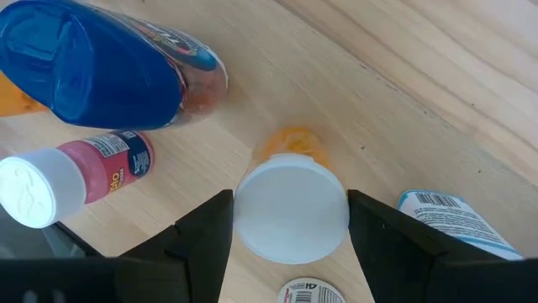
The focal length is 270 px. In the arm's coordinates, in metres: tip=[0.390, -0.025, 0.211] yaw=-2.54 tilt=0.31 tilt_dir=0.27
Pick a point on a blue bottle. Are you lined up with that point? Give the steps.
Blue bottle: pixel (101, 68)
Spot straight below the gripper: (292, 199)
Gap right in the image: about -0.061 m
Gap up in the image: about 0.049 m
Image right, in the arm's axes = (cos(yaw), sin(yaw)) = (cos(-2.54), sin(-2.54)) = (-0.824, -0.566)
Image up, in the arm's axes = (-sin(yaw), cos(yaw)) = (0.566, -0.824)
Move = gap right * image right + gap up * image up = -0.061 * (-0.824, -0.566) + 0.049 * (0.566, -0.824) = (0.078, -0.006) m
Target = tip + move = (0.390, -0.025) + (0.078, -0.006) = (0.468, -0.031) m
Length of the move = sqrt(0.078^2 + (-0.006)^2) = 0.078 m
Lined up (within 0.02 m)? 0.078 >= 0.02, so no
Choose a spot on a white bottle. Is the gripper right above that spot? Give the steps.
White bottle: pixel (449, 216)
Spot straight below the gripper: (292, 199)
Gap right in the image: about 0.068 m
Gap up in the image: about -0.015 m
Image right, in the arm's axes = (cos(yaw), sin(yaw)) = (cos(-2.54), sin(-2.54)) = (-0.824, -0.566)
Image up, in the arm's axes = (-sin(yaw), cos(yaw)) = (0.566, -0.824)
Move = gap right * image right + gap up * image up = 0.068 * (-0.824, -0.566) + (-0.015) * (0.566, -0.824) = (-0.065, -0.026) m
Target = tip + move = (0.390, -0.025) + (-0.065, -0.026) = (0.325, -0.051) m
Length of the move = sqrt((-0.065)^2 + (-0.026)^2) = 0.070 m
Lined up (within 0.02 m)? 0.070 >= 0.02, so no
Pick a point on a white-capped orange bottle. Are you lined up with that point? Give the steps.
White-capped orange bottle: pixel (290, 140)
Spot straight below the gripper: (292, 199)
Gap right in the image: about -0.011 m
Gap up in the image: about 0.014 m
Image right, in the arm's axes = (cos(yaw), sin(yaw)) = (cos(-2.54), sin(-2.54)) = (-0.824, -0.566)
Image up, in the arm's axes = (-sin(yaw), cos(yaw)) = (0.566, -0.824)
Move = gap right * image right + gap up * image up = -0.011 * (-0.824, -0.566) + 0.014 * (0.566, -0.824) = (0.017, -0.005) m
Target = tip + move = (0.390, -0.025) + (0.017, -0.005) = (0.407, -0.030) m
Length of the move = sqrt(0.017^2 + (-0.005)^2) = 0.018 m
Lined up (within 0.02 m)? 0.018 < 0.02, so yes
